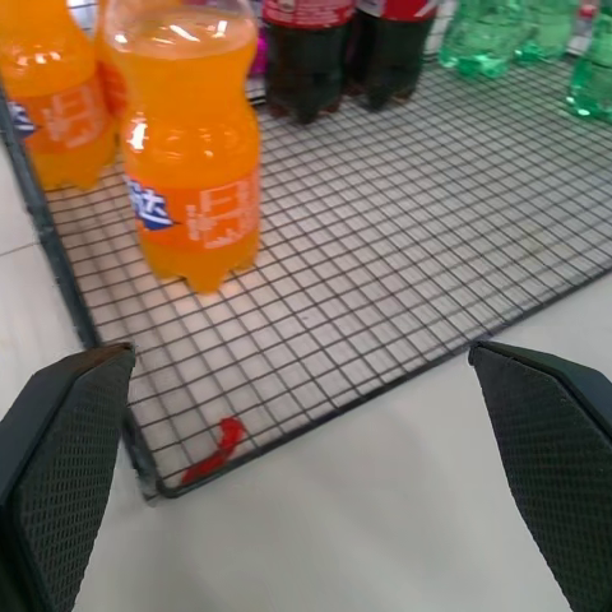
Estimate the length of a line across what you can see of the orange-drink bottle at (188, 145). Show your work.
Actual size: about 5.7 cm
Edges: (122, 147), (259, 143)
Apparent size = sqrt((259 - 122)^2 + (147 - 143)^2) = 137 px
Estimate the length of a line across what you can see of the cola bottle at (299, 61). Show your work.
Actual size: about 5.0 cm
Edges: (267, 61), (342, 61)
Apparent size = 342 - 267 = 75 px
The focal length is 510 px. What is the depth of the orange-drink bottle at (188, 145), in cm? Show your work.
Depth = focal length * actual size / apparent size = 510 * 5.7 / 137 = 21.2 cm
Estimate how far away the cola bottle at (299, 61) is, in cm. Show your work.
Depth = focal length * actual size / apparent size = 510 * 5.0 / 75 = 34.0 cm
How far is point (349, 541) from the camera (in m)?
0.175
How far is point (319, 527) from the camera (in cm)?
17.8
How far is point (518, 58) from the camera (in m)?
0.427
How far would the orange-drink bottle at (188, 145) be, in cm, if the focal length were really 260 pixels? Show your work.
Depth = focal length * actual size / apparent size = 260 * 5.7 / 137 = 10.8 cm
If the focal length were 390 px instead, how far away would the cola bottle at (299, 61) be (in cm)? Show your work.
Depth = focal length * actual size / apparent size = 390 * 5.0 / 75 = 26.0 cm
